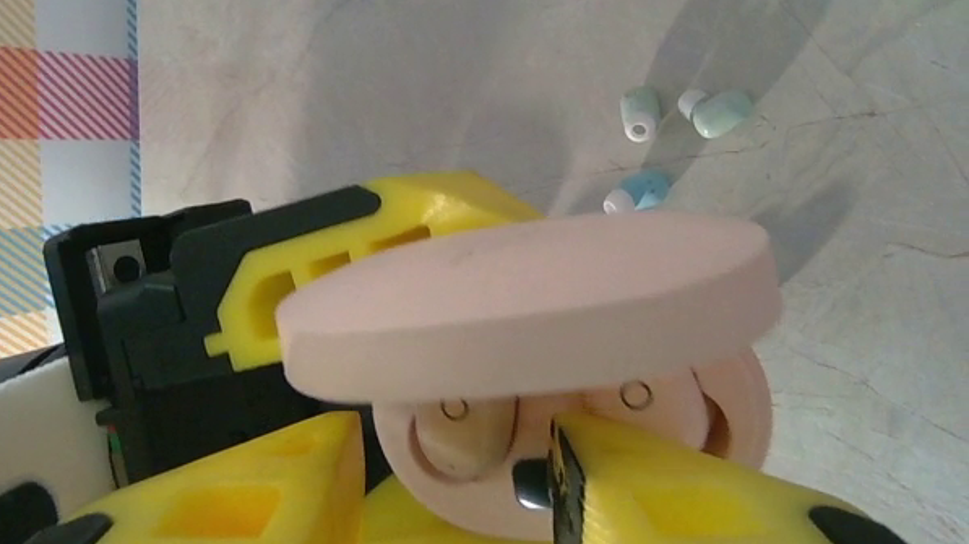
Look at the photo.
For the blue bud @ <640, 192> to reach the pink charging case @ <534, 302>, which depth direction relative to the camera is needed: farther or closer?
Closer.

On screen, is the pink charging case @ <534, 302> positioned down or up compared with the blue bud @ <640, 192>?
Down.

Centring the blue bud @ <640, 192> horizontally in the frame: does it need to travel right or left?
Left.

